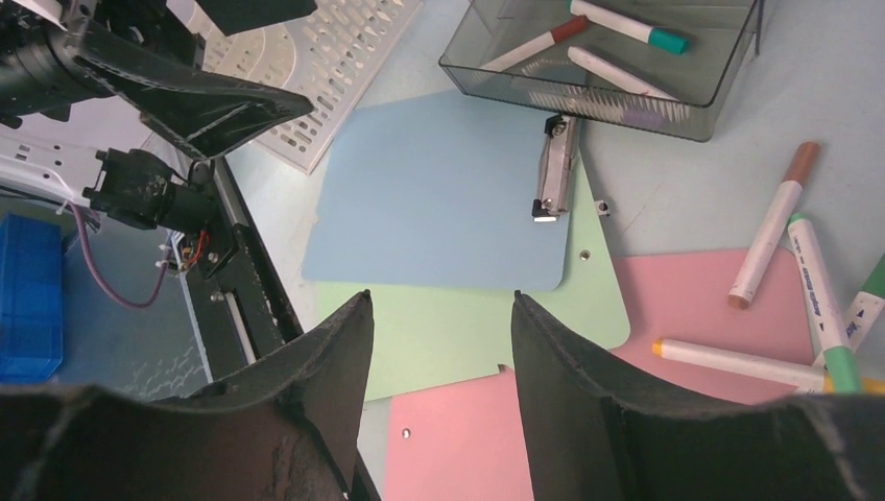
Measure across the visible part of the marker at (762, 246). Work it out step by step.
Actual span ~ 12.2 cm
Edge pixels: (735, 307), (811, 142)
Span in the image = sqrt((811 - 735)**2 + (307 - 142)**2) = 182 px
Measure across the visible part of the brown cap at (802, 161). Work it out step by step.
Actual span ~ 2.8 cm
Edge pixels: (795, 179), (812, 141)
Span in the image = sqrt((812 - 795)**2 + (179 - 141)**2) = 42 px
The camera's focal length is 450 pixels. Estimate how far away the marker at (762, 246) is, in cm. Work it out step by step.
Distance from the camera = focal length * actual span / span in the image = 450 * 12.2 / 182 = 30.2 cm
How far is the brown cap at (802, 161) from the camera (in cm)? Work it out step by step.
Distance from the camera = focal length * actual span / span in the image = 450 * 2.8 / 42 = 30.0 cm
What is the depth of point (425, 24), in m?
0.536
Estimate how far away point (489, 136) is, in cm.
43.5
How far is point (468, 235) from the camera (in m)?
0.412
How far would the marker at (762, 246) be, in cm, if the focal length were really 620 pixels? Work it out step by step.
Distance from the camera = focal length * actual span / span in the image = 620 * 12.2 / 182 = 41.6 cm
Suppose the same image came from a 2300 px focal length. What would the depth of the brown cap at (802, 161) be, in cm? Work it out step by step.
Distance from the camera = focal length * actual span / span in the image = 2300 * 2.8 / 42 = 153.3 cm
